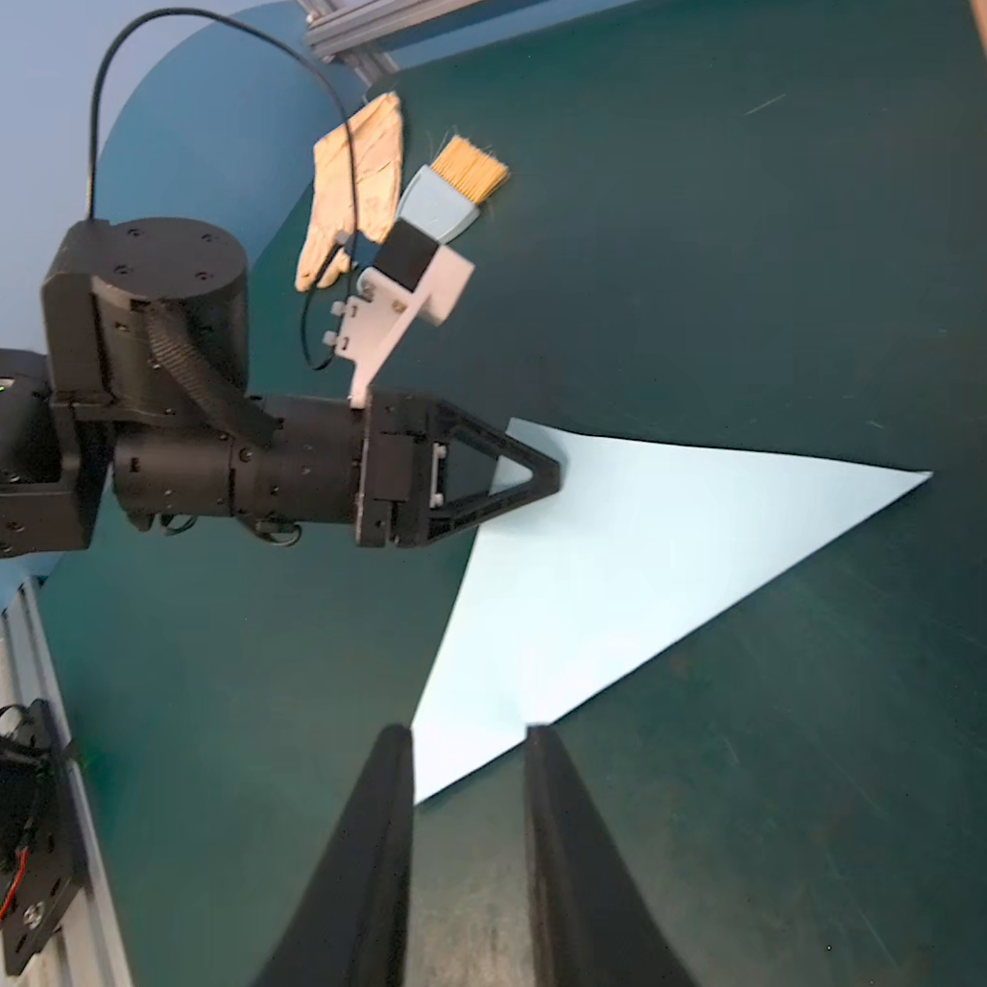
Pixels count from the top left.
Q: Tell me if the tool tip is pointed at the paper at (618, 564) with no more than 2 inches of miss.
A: no
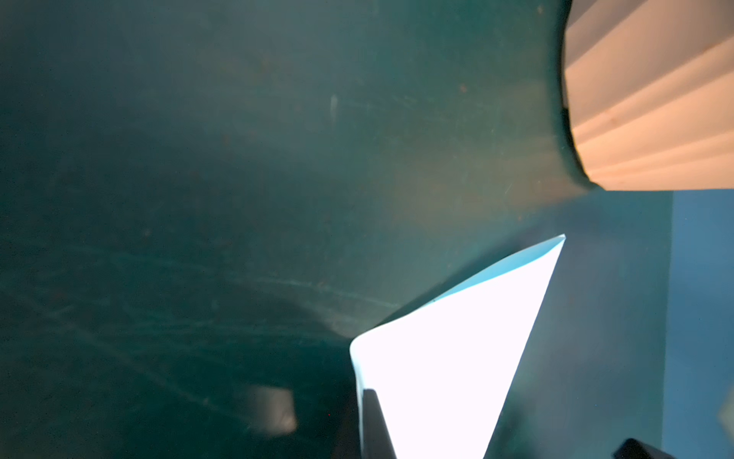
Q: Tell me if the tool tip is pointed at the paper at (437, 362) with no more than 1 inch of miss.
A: no
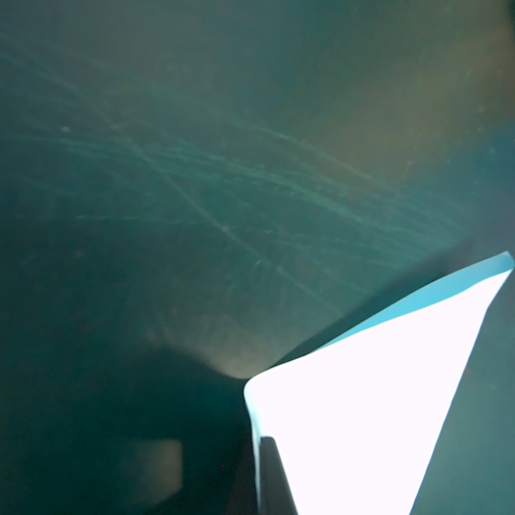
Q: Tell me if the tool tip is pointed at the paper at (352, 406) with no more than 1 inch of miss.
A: no
